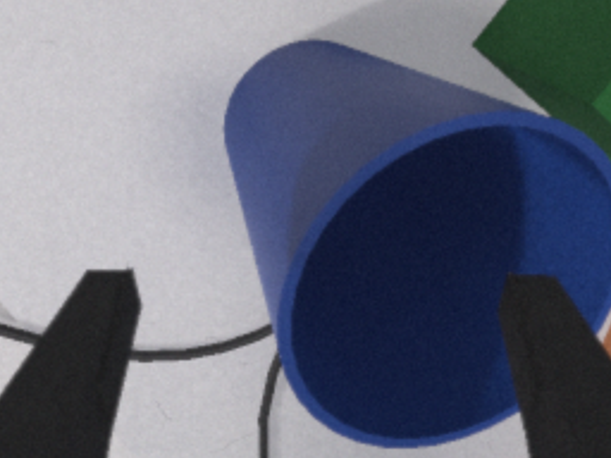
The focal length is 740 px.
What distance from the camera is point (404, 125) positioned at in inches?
5.82

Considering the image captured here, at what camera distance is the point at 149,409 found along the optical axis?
0.30 metres

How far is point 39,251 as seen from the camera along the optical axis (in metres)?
0.25

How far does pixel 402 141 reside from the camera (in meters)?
0.14

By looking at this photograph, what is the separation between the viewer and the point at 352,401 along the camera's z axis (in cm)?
18.4

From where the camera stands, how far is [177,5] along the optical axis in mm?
226

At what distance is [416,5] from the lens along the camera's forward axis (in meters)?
0.25

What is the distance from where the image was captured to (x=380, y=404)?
189 mm
